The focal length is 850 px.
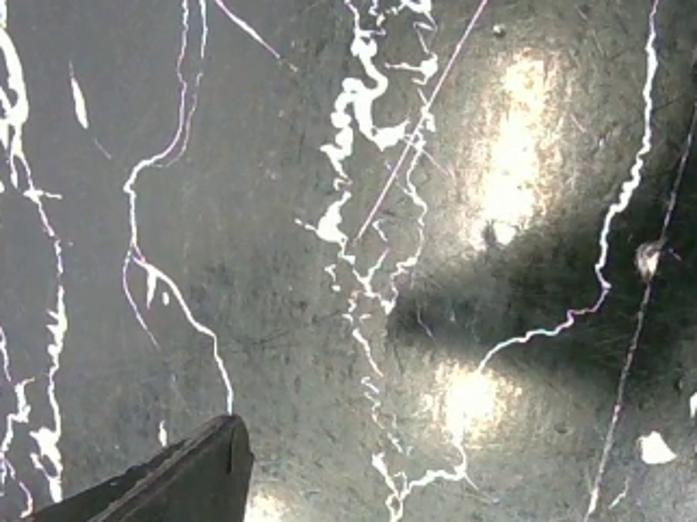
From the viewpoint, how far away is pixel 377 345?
6.87 inches

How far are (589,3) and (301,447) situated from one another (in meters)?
0.112

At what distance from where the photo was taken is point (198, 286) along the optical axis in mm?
196

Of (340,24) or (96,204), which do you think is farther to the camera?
(96,204)

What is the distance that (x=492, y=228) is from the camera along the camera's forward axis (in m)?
0.154

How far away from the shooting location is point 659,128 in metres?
0.134

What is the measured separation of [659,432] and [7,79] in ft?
0.537

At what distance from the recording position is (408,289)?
0.549 feet

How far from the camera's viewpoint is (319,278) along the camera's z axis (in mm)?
178

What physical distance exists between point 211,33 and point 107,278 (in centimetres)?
6.6

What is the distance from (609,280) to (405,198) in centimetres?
4.2

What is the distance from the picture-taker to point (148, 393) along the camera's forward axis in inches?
8.41

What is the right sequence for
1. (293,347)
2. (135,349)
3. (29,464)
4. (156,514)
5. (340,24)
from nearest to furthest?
(156,514) → (340,24) → (293,347) → (135,349) → (29,464)

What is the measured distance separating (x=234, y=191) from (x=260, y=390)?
4.5 cm

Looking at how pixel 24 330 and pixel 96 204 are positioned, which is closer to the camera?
pixel 96 204

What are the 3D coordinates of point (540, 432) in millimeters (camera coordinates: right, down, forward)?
(37, 33, 159)

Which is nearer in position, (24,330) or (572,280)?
(572,280)

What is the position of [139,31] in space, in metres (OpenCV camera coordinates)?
(-0.042, -0.047, 0.186)

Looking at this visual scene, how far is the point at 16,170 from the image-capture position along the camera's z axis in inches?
8.53

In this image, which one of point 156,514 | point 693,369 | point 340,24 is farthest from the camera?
point 340,24

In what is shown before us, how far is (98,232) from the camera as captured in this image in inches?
8.18

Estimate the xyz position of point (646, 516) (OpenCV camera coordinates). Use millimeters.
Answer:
(56, 49, 152)

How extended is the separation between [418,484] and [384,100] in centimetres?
7.9
